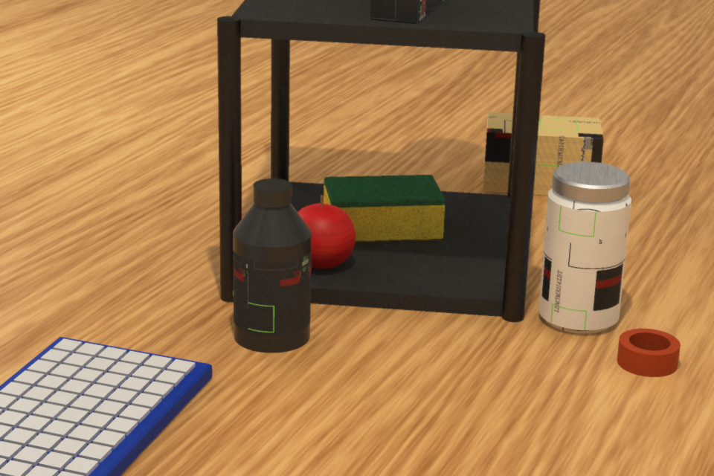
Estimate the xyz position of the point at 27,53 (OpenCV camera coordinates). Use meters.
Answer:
(-0.447, -0.250, 1.942)

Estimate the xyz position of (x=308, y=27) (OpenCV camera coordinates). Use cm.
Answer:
(-3.8, -16.6, 112.8)

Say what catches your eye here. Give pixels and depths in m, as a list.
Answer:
- sponge [389,206]: 1.299 m
- bottle [271,272]: 1.103 m

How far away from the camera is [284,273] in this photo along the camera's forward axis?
1.105 metres

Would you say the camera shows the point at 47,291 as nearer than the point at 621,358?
No

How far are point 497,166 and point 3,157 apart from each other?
0.533m

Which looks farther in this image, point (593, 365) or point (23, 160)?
point (23, 160)

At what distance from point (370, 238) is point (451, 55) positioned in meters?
0.739

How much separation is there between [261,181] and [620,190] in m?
0.284

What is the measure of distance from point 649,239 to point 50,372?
605 millimetres

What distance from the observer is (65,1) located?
7.330 feet

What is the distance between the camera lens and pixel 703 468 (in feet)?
3.226

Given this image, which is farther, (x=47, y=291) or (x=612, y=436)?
(x=47, y=291)

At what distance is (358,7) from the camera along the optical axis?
3.868ft

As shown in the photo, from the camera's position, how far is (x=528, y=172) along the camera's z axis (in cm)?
114.3

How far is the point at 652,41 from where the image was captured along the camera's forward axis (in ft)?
6.872

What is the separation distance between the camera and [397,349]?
1141 millimetres

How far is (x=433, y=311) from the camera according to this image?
1.207m
